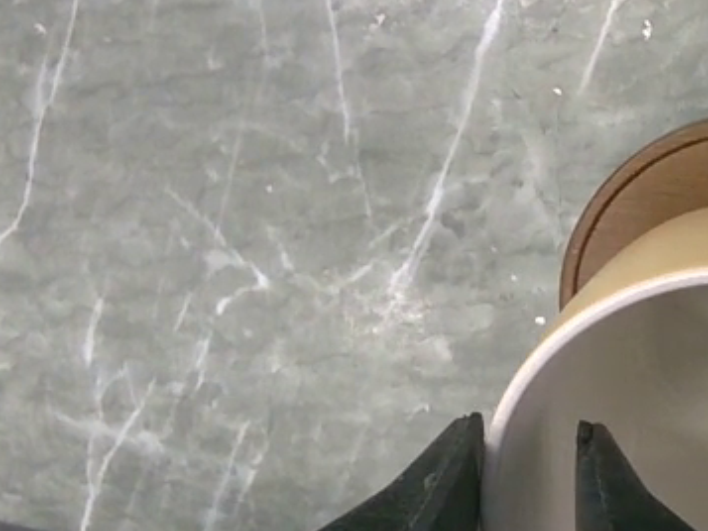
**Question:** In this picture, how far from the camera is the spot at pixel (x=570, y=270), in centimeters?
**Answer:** Approx. 22cm

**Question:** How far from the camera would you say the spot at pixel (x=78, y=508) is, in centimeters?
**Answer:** Approx. 36cm

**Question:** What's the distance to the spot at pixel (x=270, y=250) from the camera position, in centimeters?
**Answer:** Approx. 29cm

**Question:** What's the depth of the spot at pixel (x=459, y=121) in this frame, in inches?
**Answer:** Approx. 10in

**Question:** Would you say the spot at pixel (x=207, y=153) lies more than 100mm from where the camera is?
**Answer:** Yes

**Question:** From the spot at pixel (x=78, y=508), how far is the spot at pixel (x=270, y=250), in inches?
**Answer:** Approx. 6in

